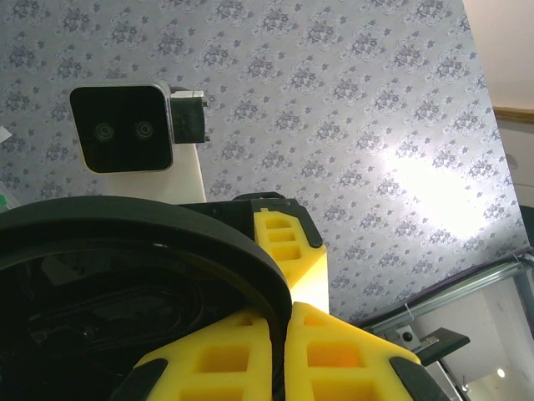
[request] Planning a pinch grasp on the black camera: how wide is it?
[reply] 1.7 in
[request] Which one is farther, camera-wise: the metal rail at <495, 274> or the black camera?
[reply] the metal rail
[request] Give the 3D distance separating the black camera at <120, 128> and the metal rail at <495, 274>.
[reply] 35.9 in
